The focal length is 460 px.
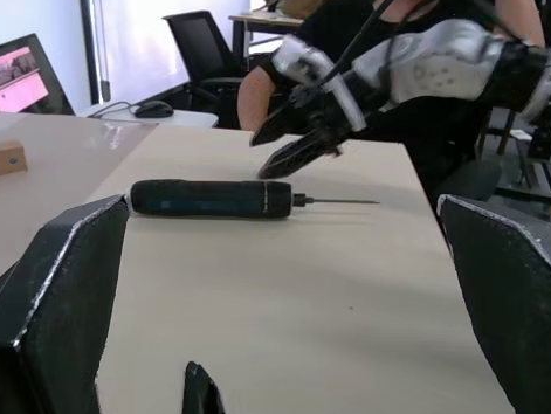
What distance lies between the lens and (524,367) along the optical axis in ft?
0.25

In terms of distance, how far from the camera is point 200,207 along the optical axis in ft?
1.62

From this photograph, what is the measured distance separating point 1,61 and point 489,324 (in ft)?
3.78

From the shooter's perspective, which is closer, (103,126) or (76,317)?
(76,317)

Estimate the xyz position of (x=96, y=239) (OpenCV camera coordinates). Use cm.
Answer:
(-3.1, 0.6, 8.1)

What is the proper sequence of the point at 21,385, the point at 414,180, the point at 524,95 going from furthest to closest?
the point at 414,180 → the point at 524,95 → the point at 21,385

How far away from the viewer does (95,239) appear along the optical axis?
80mm

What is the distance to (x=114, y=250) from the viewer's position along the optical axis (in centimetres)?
9.0

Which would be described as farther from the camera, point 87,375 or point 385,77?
point 385,77

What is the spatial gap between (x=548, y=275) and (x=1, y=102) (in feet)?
3.63

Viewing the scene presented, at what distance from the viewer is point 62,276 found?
0.07 meters

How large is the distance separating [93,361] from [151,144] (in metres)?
0.63

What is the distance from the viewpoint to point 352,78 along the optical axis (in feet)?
1.46

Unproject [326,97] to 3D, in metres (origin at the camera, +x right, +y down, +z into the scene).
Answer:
(0.048, -0.104, 0.442)

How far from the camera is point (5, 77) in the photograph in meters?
0.97

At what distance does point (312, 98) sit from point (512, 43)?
0.583 feet

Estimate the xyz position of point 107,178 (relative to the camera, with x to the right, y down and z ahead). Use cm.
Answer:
(-21.2, -3.6, 57.3)

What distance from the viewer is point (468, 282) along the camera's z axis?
0.09 meters

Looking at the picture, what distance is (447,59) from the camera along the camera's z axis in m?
0.41

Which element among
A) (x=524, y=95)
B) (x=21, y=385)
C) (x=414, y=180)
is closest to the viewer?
(x=21, y=385)

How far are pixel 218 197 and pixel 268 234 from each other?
2.67 inches
